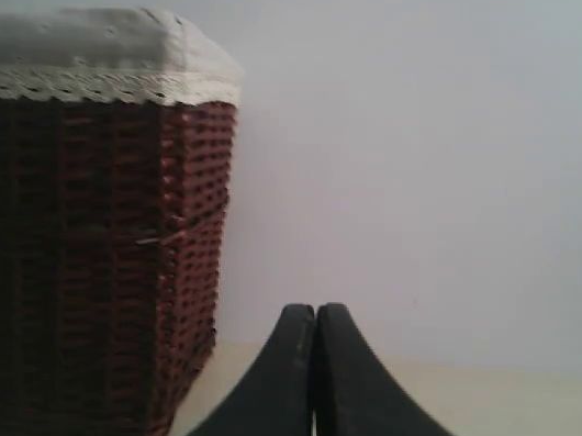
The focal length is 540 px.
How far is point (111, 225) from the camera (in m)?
0.434
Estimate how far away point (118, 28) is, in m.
0.391
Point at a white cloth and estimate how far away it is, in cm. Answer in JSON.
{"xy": [70, 55], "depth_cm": 39.7}
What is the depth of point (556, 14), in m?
0.607
